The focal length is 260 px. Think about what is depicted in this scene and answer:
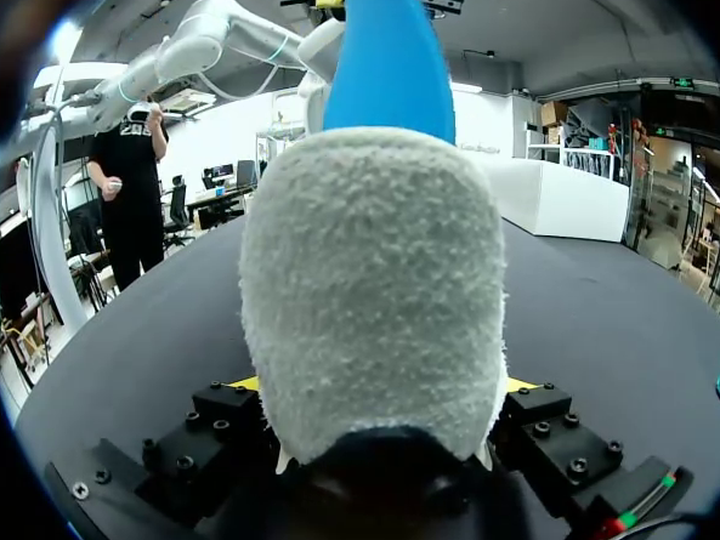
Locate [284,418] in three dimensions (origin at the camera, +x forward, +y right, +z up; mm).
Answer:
(56, -20, -37)

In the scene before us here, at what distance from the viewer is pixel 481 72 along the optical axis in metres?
3.296

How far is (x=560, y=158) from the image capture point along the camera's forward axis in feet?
8.976

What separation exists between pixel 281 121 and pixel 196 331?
1.943 meters

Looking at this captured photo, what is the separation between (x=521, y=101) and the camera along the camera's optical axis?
3.313 m

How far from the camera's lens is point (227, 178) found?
4373 mm

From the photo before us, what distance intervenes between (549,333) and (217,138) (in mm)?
5747

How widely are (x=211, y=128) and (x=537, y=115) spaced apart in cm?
644.6

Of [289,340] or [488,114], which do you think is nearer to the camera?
[289,340]

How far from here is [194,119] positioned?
154.48 inches

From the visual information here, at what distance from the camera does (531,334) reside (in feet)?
0.513

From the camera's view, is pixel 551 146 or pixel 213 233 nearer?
pixel 213 233

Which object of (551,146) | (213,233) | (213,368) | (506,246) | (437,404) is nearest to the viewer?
(437,404)

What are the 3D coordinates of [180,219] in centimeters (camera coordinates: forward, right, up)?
(307.5, -270.4, 78.0)

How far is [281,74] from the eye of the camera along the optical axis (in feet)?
11.958

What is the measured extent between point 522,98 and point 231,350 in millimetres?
5537

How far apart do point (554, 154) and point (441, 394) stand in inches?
195.62

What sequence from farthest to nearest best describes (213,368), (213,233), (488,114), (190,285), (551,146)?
1. (488,114)
2. (551,146)
3. (213,233)
4. (190,285)
5. (213,368)

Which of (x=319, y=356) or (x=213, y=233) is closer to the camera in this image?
(x=319, y=356)

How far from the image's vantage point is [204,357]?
154mm

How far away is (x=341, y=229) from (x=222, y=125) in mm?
5720

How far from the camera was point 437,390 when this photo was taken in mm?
48

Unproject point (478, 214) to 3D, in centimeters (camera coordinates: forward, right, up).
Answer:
(4.8, 2.5, 1.2)
